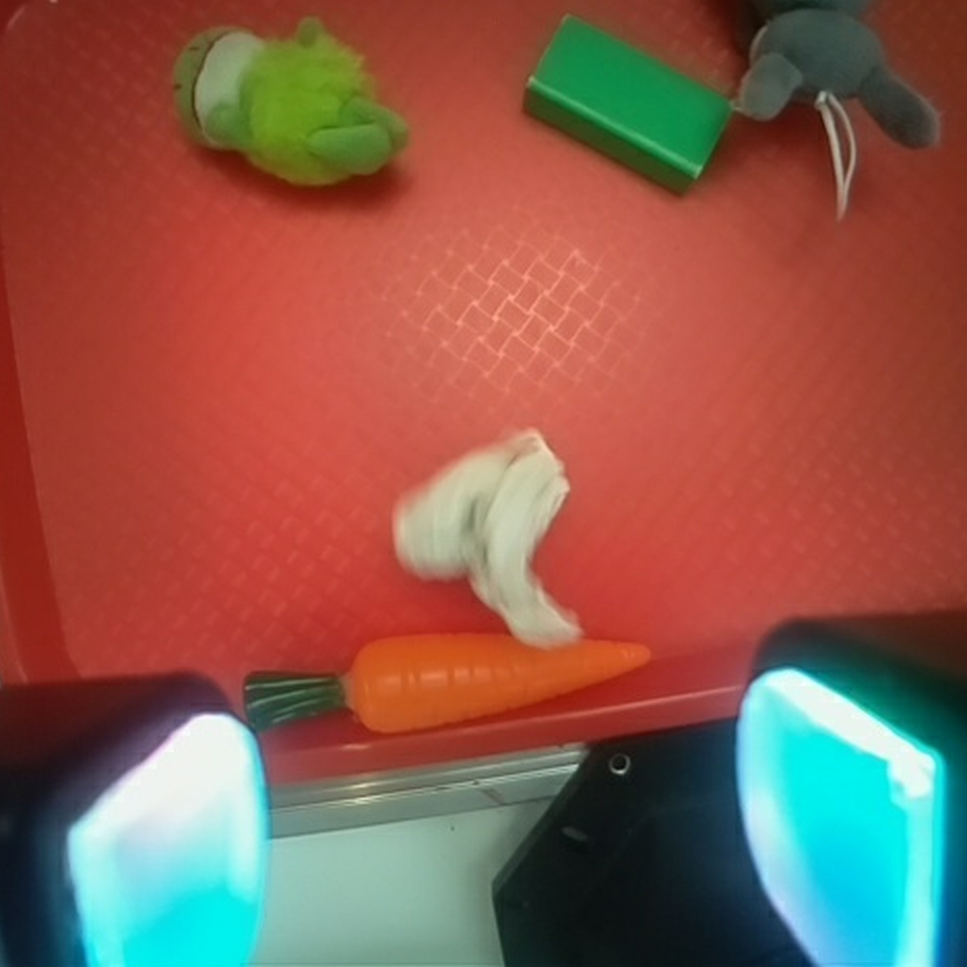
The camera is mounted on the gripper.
I'm wondering whether the green rectangular block is less wide than 1.3 centimetres.
No
Give the true size of the green rectangular block along its longest axis. Give it in cm. Round it. Spell it out.
Six centimetres
Depth to the green rectangular block, please. Give it in cm. Round it. Spell it out.
Twenty centimetres
